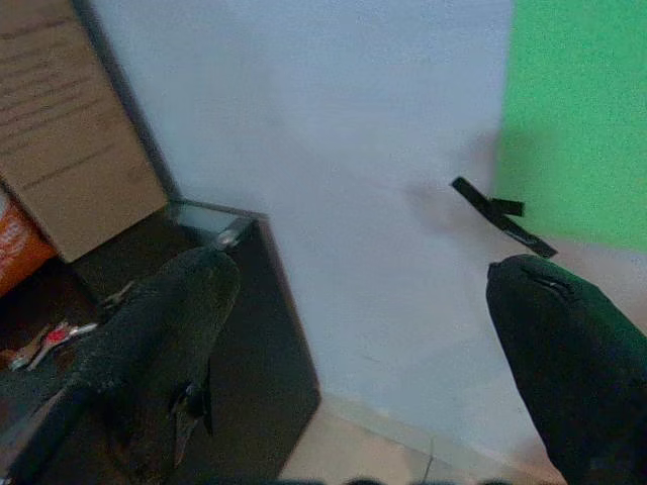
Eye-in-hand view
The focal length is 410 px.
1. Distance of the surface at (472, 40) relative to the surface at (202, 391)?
~33.9 centimetres
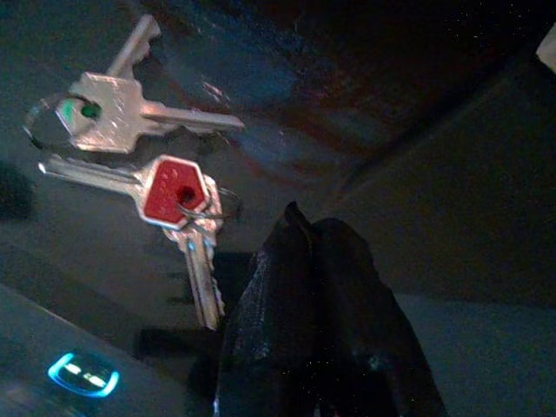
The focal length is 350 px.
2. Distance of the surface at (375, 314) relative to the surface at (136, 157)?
~10.5 centimetres
